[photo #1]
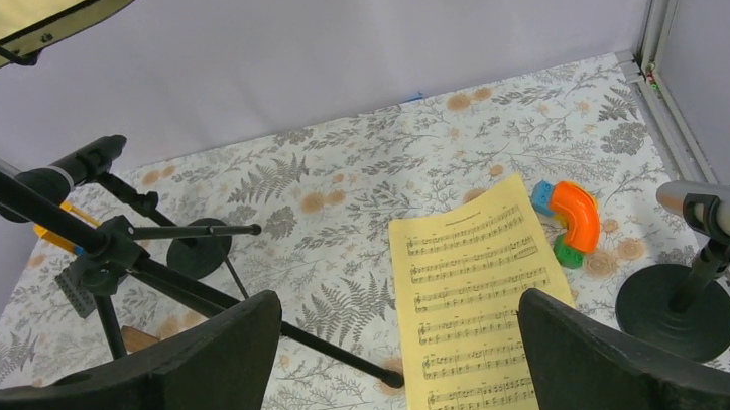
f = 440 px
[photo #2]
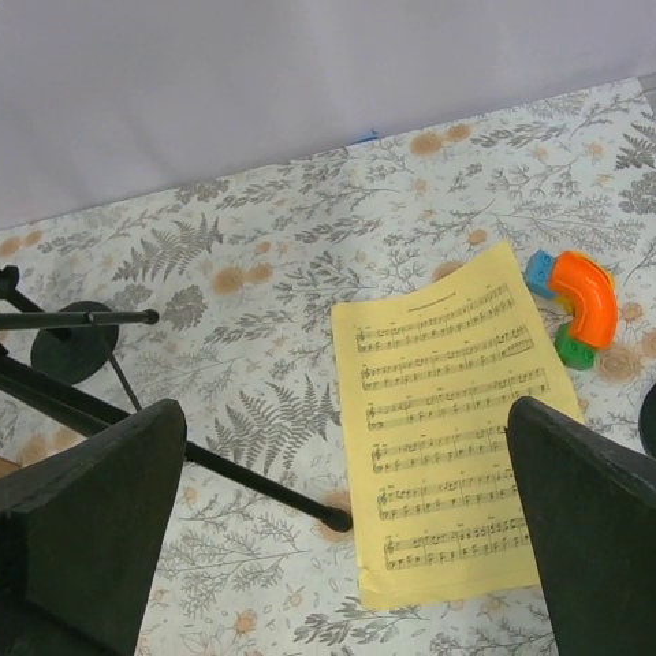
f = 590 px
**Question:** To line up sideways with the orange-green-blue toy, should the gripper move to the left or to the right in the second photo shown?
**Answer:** right

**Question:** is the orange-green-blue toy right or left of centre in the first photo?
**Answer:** right

